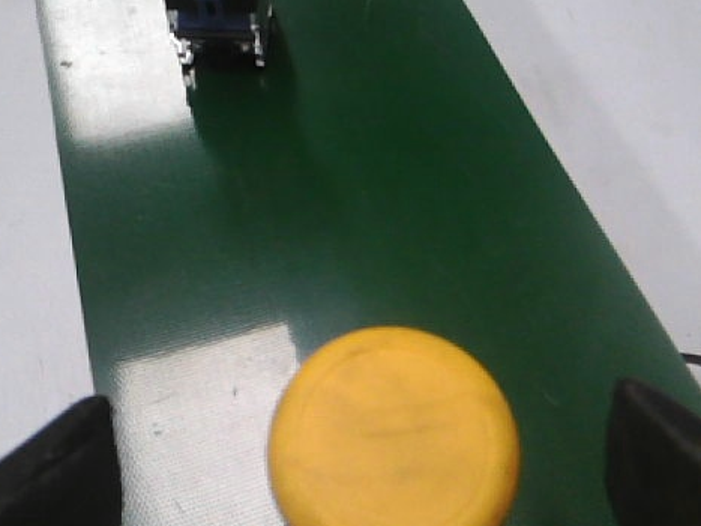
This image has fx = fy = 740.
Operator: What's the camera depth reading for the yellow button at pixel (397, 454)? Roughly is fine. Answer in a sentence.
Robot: The camera sees the yellow button at pixel (397, 454) at a depth of 11 centimeters.
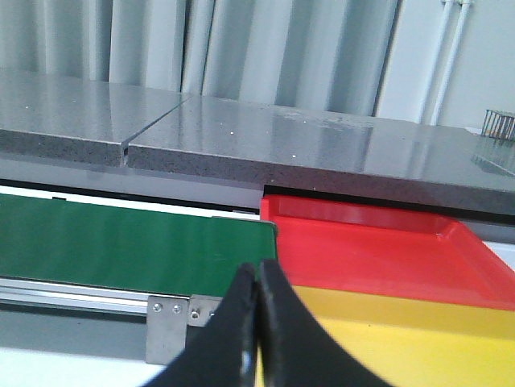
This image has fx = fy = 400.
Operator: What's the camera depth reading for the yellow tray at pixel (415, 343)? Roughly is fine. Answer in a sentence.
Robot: The camera sees the yellow tray at pixel (415, 343) at a depth of 40 centimeters.
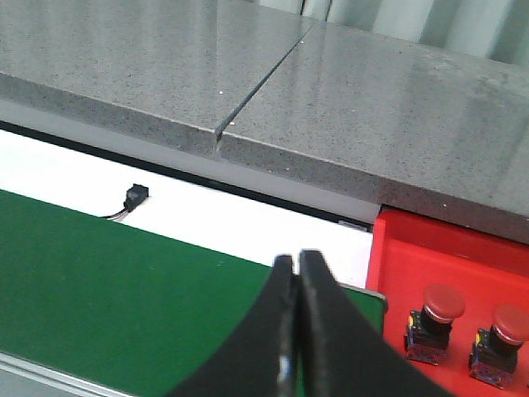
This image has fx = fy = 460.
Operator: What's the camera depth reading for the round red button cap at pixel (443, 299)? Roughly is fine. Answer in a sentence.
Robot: The camera sees the round red button cap at pixel (443, 299) at a depth of 42 centimeters.
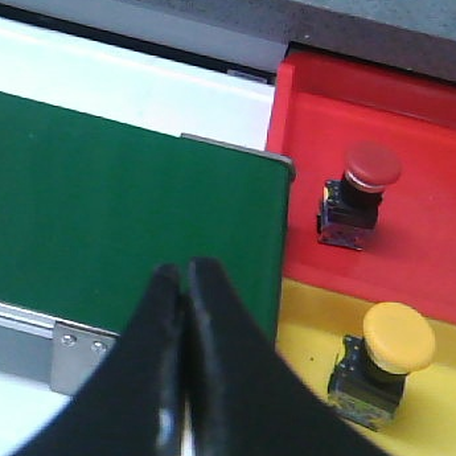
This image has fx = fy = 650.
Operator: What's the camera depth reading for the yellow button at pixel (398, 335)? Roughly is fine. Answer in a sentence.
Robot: The camera sees the yellow button at pixel (398, 335) at a depth of 34 centimeters.
